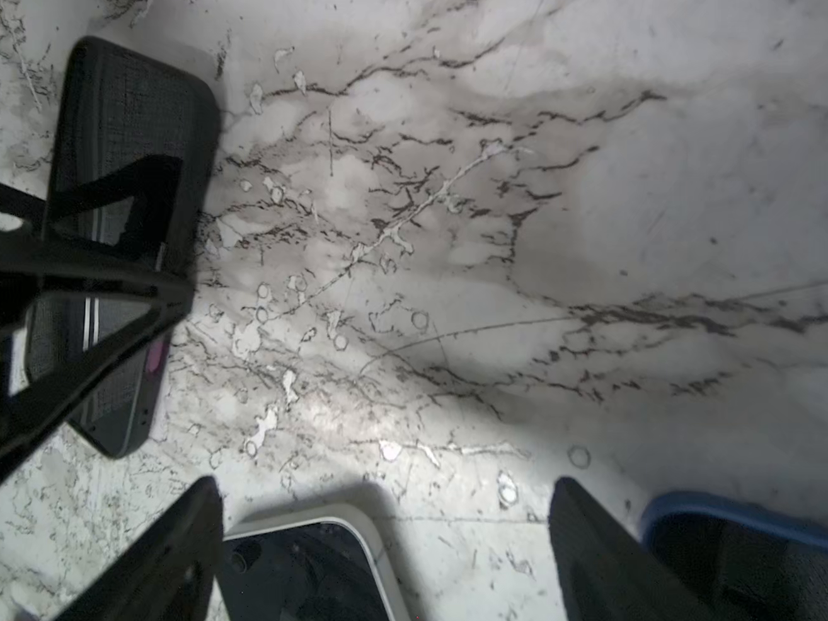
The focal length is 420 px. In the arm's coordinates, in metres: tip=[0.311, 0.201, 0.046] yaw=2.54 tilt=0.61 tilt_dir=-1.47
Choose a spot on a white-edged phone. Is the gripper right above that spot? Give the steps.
White-edged phone: at (305, 580)
Where the gripper would land: (432, 441)
Gap right in the image ≈ -0.039 m
Gap up in the image ≈ -0.045 m
Image right, in the arm's axes = (cos(yaw), sin(yaw)) = (cos(2.54), sin(2.54)) = (-0.824, 0.566)
Image up, in the arm's axes = (-sin(yaw), cos(yaw)) = (-0.566, -0.824)
Move = gap right * image right + gap up * image up = -0.039 * (-0.824, 0.566) + (-0.045) * (-0.566, -0.824) = (0.058, 0.015) m
New position = tip + move = (0.311, 0.201) + (0.058, 0.015) = (0.369, 0.216) m
Length of the move = sqrt(0.058^2 + 0.015^2) = 0.060 m
Lined up (within 0.02 m)? 0.060 >= 0.02, so no
